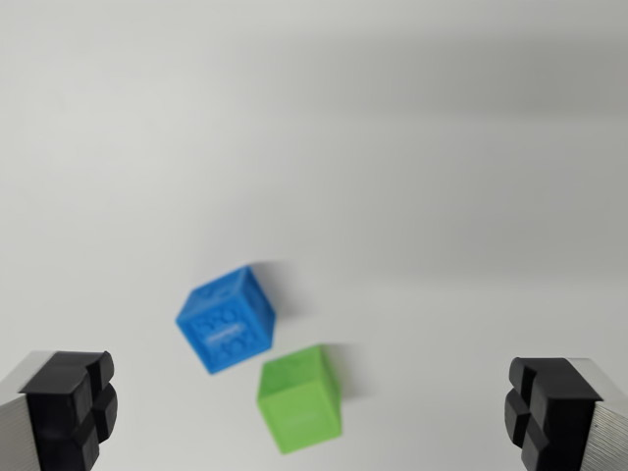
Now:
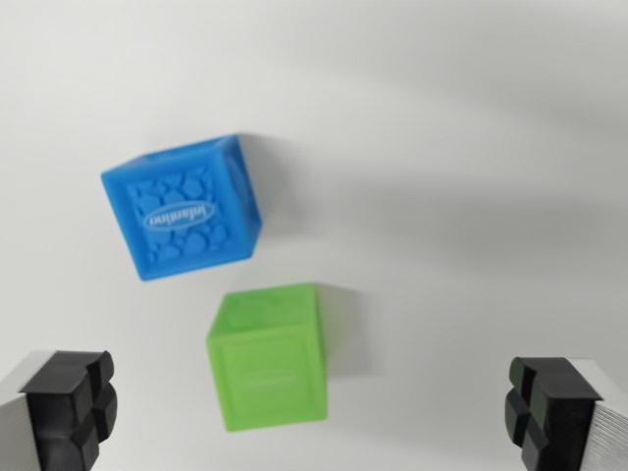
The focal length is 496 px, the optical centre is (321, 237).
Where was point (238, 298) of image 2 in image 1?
[272, 365]
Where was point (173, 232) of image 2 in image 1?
[222, 343]
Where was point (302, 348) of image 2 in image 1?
[316, 395]
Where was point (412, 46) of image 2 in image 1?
[345, 190]
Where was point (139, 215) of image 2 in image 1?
[201, 338]
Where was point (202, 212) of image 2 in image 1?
[237, 328]
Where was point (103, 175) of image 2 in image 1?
[176, 320]
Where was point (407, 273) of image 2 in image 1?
[379, 325]
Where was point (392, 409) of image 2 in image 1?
[393, 416]
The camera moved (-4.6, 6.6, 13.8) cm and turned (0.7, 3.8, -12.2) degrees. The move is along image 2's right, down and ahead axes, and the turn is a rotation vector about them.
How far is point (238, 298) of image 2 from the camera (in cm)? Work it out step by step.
Same point in image 1: (272, 365)
Lens distortion: small
With the camera's turn undone = (272, 365) rotated by (-0.7, -3.8, 12.2) degrees = (211, 356)
Shift in y = 356 - 298 = 58 px
Pixels from centre = 356 - 237 = 119 px
Depth = (focal length * move down - pixels from centre * move ahead) / shift = (496 * 6.6 - 119 * 13.8) / 58 = (3273.6 - 1642.2) / 58 = 1631.4 / 58 = 28.1 cm
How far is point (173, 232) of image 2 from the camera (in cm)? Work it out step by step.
Same point in image 1: (222, 343)
Lens distortion: small
With the camera's turn undone = (222, 343) rotated by (-0.7, -3.8, 12.2) degrees = (166, 324)
Shift in y = 324 - 232 = 92 px
Pixels from centre = 324 - 237 = 87 px
Depth = (focal length * move down - pixels from centre * move ahead) / shift = (496 * 6.6 - 87 * 13.8) / 92 = (3273.6 - 1200.6) / 92 = 2073 / 92 = 22.5 cm
